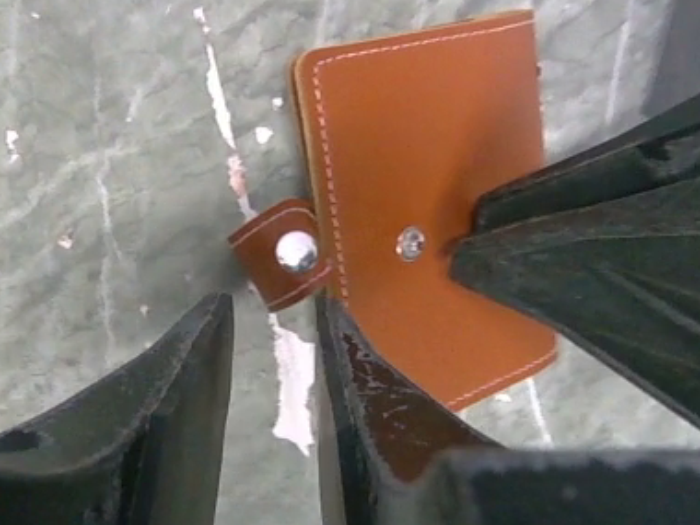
**distance from camera to the spot at <479, 39>? Answer in a sentence.**
It's roughly 7.2 inches from the lens.

**What's the front-to-back distance from the spot at <91, 417> to the spot at <312, 266>, relative to the camera? Tell me briefly.**
By about 3.6 inches.

**Please report the distance between the lens and the spot at <163, 503>. Tell me briefly.**
Estimated at 3.7 inches.

**Say how much deeper the spot at <544, 19> sits than the spot at <37, 10>. Answer in a sentence.**
The gap is 2.6 inches.

**Range to the spot at <242, 209>? Tell me briefly.**
Roughly 7.1 inches.

**distance from the spot at <544, 19> to the spot at <312, 266>? Tell me briefly.**
About 4.1 inches.

**How far is the spot at <242, 209> from the spot at <163, 503>? Tell me briefly.**
Somewhere around 3.9 inches.

